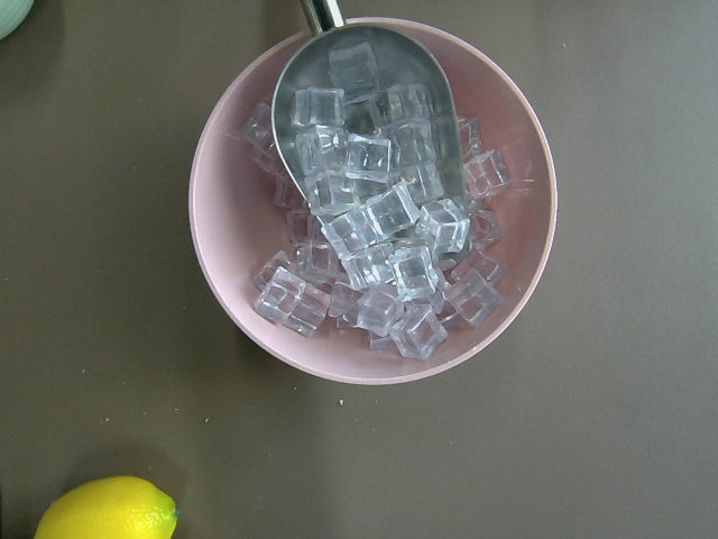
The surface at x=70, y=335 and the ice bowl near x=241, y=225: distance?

The distance is about 6.6 in.

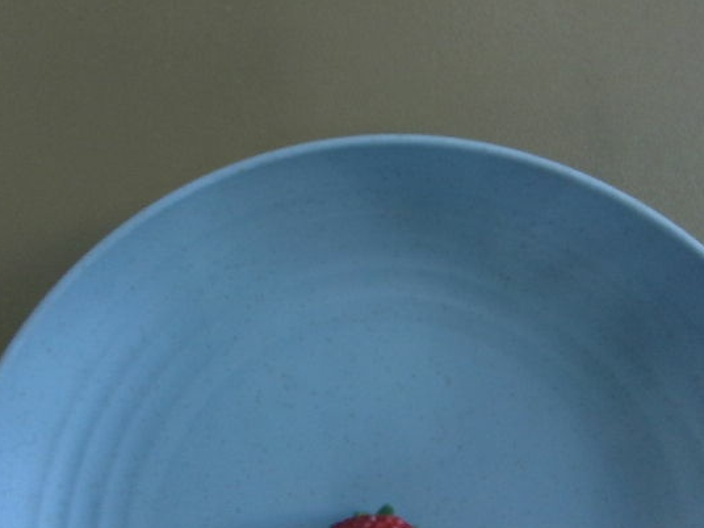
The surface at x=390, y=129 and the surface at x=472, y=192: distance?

The distance is about 1.5 in.

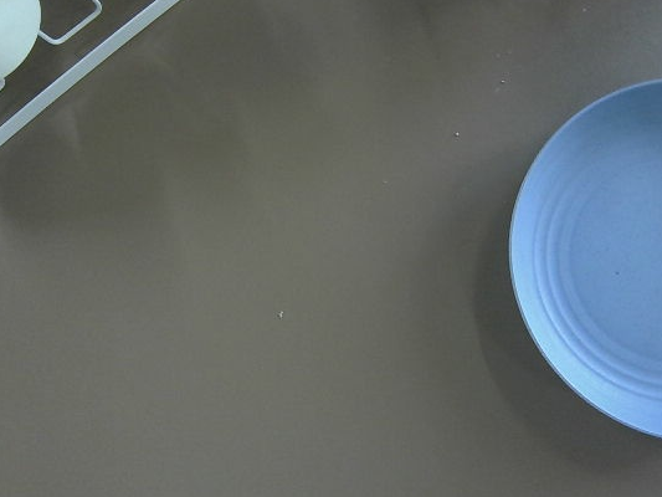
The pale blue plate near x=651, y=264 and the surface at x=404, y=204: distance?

The distance is about 6.5 in.

